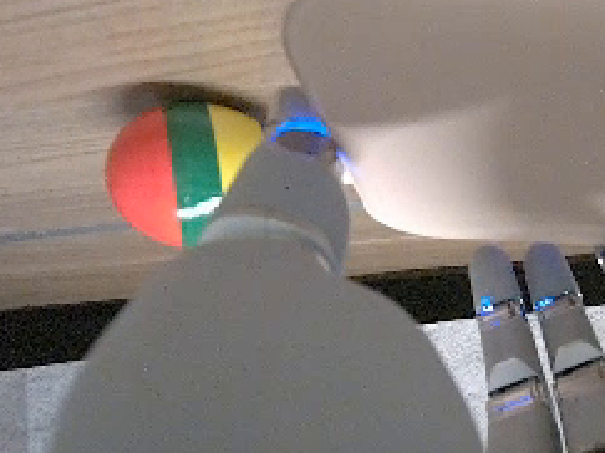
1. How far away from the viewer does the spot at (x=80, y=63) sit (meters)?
The spot at (x=80, y=63) sits about 0.251 meters away.
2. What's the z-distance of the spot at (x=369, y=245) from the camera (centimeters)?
The depth is 50.1 centimeters.
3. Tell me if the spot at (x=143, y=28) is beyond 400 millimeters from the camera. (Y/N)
N
